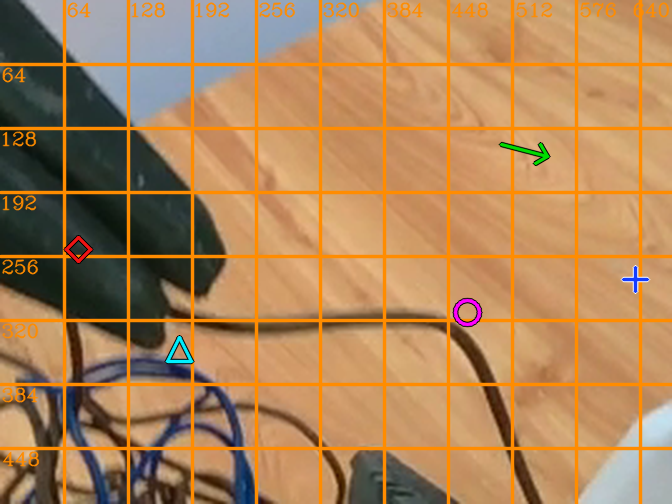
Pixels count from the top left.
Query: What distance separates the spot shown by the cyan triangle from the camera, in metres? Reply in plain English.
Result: Around 0.560 m.
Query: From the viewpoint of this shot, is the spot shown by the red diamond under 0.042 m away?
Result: Nope
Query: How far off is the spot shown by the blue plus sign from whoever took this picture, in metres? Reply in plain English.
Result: 0.553 m from the camera.
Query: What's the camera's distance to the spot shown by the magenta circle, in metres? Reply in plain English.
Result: Maybe 0.552 m.
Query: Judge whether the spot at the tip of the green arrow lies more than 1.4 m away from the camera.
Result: Nope
